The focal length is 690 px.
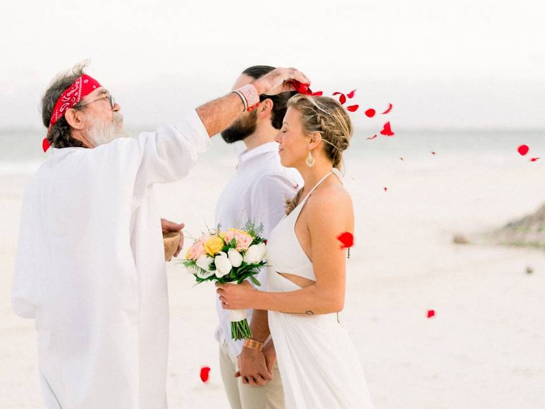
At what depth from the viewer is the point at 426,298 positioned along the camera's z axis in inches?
416

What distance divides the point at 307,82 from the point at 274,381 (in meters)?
1.62

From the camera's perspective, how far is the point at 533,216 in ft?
49.0

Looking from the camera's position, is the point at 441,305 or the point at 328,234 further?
the point at 441,305

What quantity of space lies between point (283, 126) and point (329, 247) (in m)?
0.74

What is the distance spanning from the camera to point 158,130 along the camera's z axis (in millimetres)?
3228

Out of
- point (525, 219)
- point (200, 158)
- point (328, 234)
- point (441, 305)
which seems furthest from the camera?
point (200, 158)

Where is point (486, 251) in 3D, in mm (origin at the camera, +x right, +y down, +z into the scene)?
(4292, 942, 13853)

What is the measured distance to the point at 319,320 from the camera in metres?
3.38

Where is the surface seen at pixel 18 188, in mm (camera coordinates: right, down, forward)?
(-9924, -611, 27016)

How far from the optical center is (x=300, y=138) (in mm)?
3513

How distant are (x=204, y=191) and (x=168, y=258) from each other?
22.0 meters

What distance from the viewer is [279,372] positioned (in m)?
3.67

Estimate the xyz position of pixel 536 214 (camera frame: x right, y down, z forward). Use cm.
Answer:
(570, 21, 1493)

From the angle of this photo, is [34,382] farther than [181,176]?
Yes

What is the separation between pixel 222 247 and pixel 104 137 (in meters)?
0.88

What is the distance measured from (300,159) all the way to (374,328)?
5971 mm

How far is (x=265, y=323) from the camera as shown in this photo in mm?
3668

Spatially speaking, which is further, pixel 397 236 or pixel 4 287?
pixel 397 236

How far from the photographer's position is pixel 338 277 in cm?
324

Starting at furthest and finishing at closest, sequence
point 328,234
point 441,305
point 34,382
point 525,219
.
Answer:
point 525,219, point 441,305, point 34,382, point 328,234

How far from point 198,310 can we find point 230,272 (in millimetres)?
6977

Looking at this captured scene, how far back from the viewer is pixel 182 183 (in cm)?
2792
